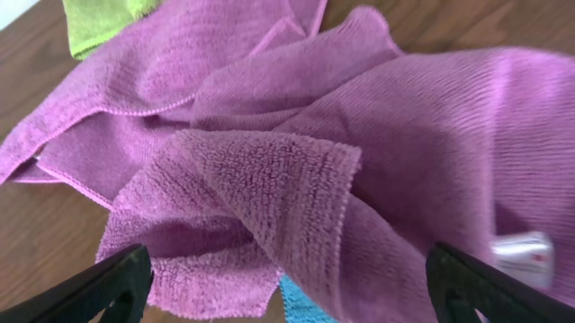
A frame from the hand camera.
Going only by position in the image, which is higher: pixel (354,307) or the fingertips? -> The fingertips are higher in the image.
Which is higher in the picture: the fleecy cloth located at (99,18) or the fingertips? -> The fleecy cloth located at (99,18) is higher in the picture.
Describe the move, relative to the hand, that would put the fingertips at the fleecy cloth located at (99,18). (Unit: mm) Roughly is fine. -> Move the gripper 160 mm left, 79 mm up and 201 mm forward.
